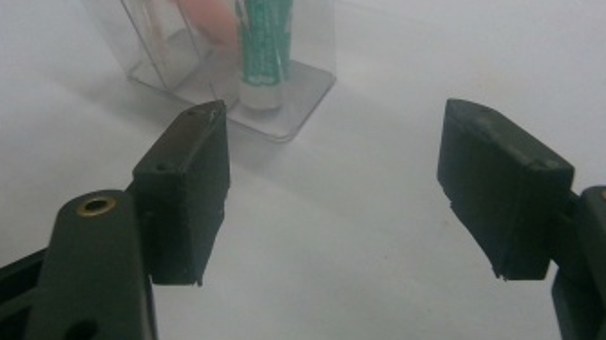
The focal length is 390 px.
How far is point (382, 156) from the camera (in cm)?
19.7
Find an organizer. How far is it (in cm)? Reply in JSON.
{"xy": [216, 37], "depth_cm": 16.7}
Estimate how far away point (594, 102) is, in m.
0.207
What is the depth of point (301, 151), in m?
0.203
